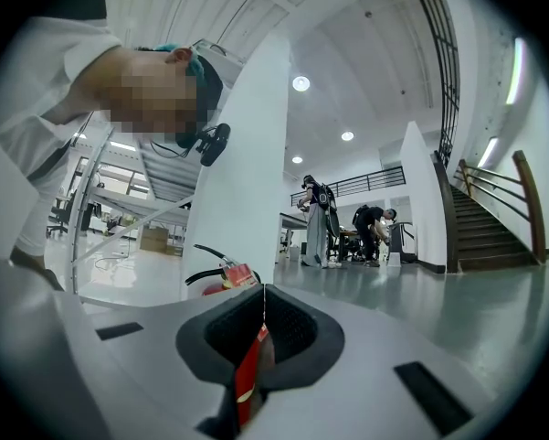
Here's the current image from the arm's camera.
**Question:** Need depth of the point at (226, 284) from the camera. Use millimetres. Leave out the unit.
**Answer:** 247

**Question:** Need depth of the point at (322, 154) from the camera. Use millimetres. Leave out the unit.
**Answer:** 6326

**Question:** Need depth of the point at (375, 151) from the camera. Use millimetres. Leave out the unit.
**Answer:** 4997

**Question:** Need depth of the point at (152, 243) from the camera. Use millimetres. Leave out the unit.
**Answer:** 1536

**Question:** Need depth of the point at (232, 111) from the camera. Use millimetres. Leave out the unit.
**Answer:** 367

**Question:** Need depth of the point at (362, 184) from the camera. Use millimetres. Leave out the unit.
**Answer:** 5334

